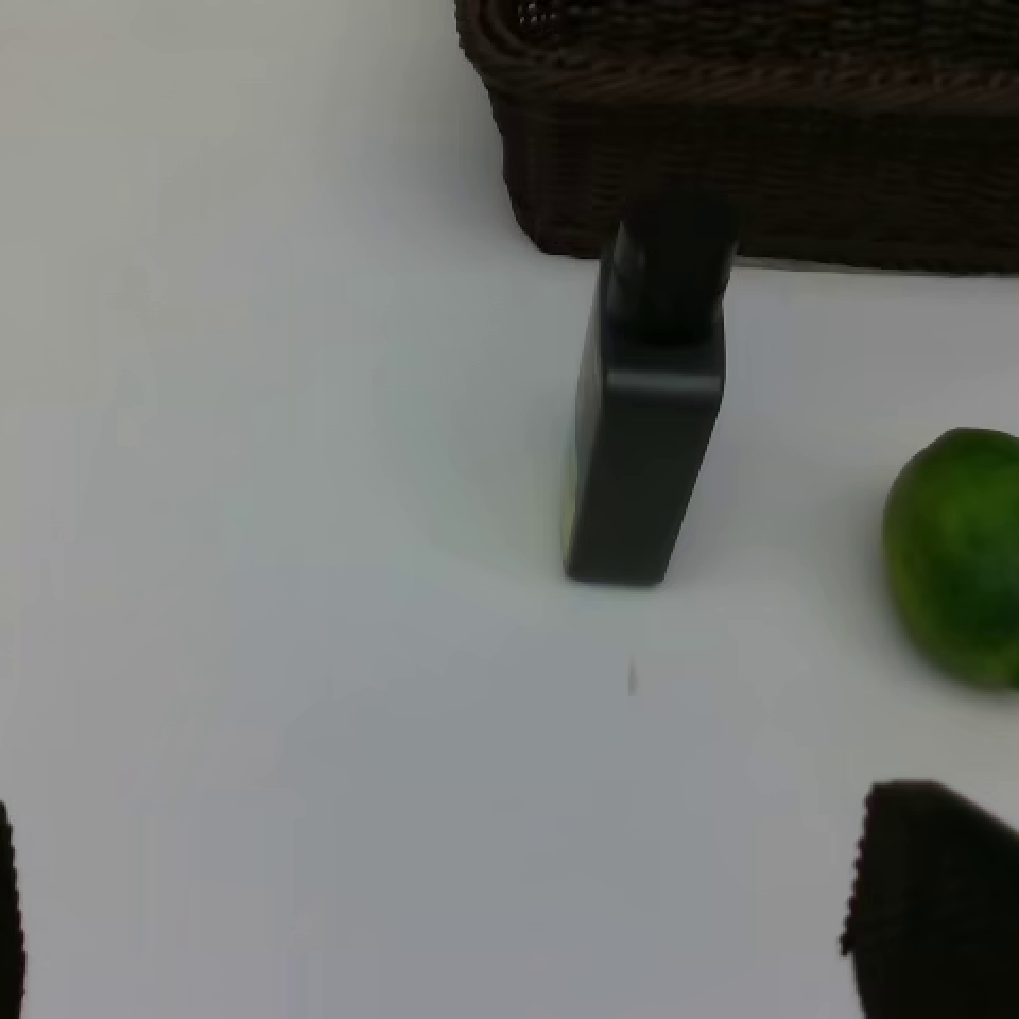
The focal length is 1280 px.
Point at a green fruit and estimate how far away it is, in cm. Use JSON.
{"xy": [981, 557], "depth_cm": 38.1}
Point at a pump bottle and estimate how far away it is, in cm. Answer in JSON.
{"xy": [648, 425], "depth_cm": 35.7}
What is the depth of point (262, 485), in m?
0.45
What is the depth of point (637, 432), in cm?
35.9
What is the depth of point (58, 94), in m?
0.57
